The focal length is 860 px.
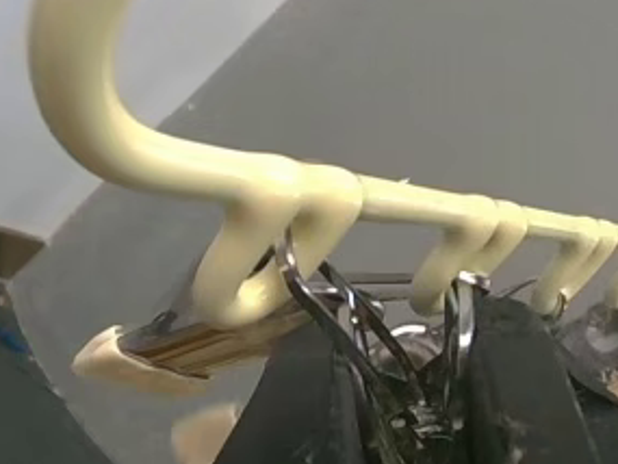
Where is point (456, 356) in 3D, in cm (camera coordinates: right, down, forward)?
(1.5, 1.3, 8.6)

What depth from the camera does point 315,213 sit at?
3.37 inches

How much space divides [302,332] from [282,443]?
0.021 m

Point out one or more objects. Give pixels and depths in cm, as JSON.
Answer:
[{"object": "grey metal clip", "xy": [400, 400], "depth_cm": 9.1}]

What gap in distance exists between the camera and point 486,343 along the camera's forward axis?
0.081 m

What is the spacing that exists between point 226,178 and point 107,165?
0.011 m

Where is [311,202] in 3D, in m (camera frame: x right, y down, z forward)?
(0.000, -0.003, 0.085)

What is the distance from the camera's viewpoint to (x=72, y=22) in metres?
0.073

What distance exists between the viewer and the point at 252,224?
83mm

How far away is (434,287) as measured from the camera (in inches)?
3.96

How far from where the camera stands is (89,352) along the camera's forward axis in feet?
0.356

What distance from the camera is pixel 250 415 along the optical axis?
0.255 ft

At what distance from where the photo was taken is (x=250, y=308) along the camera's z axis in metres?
0.092
